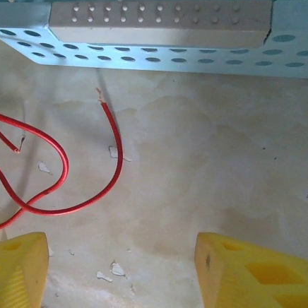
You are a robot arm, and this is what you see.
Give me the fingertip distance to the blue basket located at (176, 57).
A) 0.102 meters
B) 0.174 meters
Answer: A
